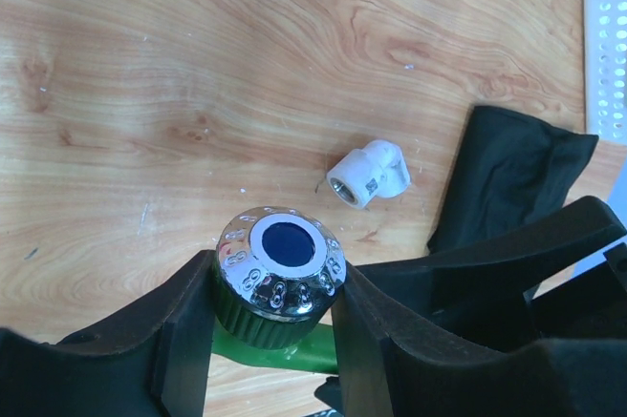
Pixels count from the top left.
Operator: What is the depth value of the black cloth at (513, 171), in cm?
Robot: 44 centimeters
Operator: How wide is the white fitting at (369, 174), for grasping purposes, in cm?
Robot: 4 centimeters
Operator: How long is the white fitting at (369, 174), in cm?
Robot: 6 centimeters
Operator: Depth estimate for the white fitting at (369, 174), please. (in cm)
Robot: 30 centimeters
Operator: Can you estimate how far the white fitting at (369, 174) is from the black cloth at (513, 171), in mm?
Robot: 237 millimeters
